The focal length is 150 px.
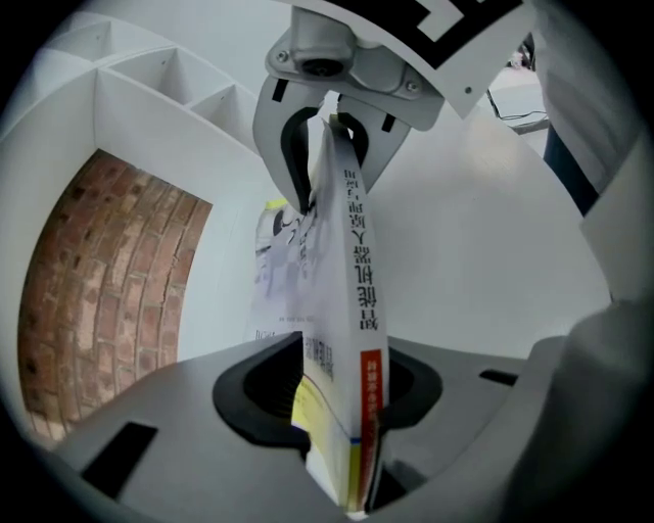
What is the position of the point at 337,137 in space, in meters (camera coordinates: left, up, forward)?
(-0.008, 0.083, 0.087)

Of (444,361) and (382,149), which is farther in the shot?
(382,149)

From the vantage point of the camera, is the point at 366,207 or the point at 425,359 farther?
the point at 366,207

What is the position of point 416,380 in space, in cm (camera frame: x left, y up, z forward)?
(-3.3, -4.4, 4.3)

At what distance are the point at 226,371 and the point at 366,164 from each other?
0.14 metres

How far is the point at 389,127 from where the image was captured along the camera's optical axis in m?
0.07

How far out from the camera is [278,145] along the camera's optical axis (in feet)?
0.27

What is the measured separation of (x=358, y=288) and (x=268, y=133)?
4.07 inches

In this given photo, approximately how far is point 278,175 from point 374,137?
0.07 m

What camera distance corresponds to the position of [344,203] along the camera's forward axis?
0.08 m

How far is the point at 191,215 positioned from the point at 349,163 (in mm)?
574

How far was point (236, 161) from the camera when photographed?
1.058 feet

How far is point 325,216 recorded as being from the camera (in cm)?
10.2

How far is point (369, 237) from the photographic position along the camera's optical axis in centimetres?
7.5

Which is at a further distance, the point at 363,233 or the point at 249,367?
the point at 363,233

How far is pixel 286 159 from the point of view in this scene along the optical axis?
0.09 meters

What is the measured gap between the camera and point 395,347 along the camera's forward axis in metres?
0.07
